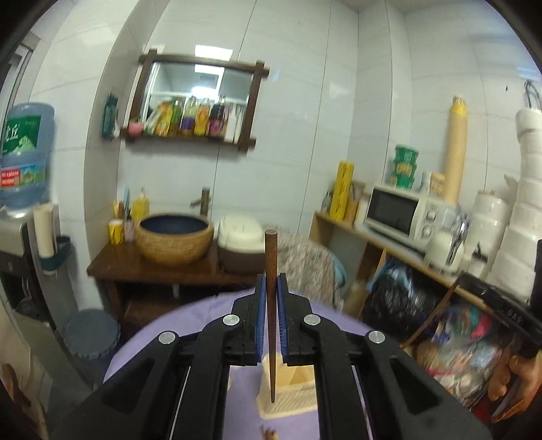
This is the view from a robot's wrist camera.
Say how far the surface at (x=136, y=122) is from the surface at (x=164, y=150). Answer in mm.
239 mm
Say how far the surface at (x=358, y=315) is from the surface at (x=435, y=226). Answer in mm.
660 mm
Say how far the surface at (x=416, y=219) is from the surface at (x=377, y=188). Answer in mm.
315 mm
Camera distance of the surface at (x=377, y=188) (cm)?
103.0 cm
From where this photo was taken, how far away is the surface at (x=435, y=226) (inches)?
27.2 in
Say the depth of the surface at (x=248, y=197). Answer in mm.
1241 mm
